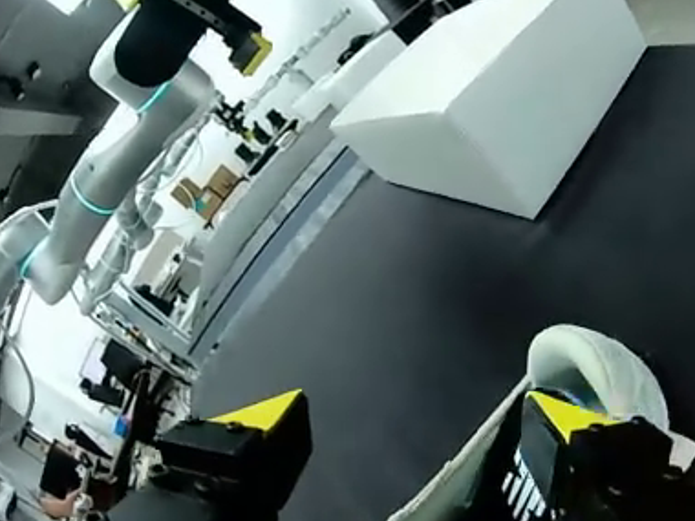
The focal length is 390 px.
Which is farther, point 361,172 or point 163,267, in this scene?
point 163,267

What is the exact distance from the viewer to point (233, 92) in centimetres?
406.6

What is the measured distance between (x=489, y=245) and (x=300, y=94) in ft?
12.943

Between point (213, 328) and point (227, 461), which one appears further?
point (213, 328)

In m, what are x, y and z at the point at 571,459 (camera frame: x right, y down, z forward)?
(0.049, 0.046, 0.068)

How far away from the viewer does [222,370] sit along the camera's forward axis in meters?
0.781

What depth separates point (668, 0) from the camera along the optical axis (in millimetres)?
1418

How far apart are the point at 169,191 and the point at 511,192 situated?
4.344m

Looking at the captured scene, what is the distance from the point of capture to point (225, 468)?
7.1 centimetres

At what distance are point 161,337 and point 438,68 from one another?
2.042 metres

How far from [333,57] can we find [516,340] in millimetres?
4589

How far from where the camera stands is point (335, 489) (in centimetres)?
32.4

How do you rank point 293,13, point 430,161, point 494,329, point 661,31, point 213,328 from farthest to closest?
point 293,13
point 661,31
point 213,328
point 430,161
point 494,329

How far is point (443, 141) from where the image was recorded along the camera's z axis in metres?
0.322

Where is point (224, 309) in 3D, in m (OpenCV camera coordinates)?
(-0.380, 0.148, 1.129)

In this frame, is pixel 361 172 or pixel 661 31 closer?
pixel 361 172

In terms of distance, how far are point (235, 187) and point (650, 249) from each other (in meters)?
4.311

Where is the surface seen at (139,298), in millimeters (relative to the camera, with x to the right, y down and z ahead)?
(-1137, 205, 1866)

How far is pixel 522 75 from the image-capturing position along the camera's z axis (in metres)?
0.276

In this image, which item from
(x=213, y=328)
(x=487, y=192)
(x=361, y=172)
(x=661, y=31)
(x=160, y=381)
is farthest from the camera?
(x=160, y=381)

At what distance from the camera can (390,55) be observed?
125.5 cm

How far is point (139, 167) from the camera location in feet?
1.569

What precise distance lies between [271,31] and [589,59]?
458.9cm
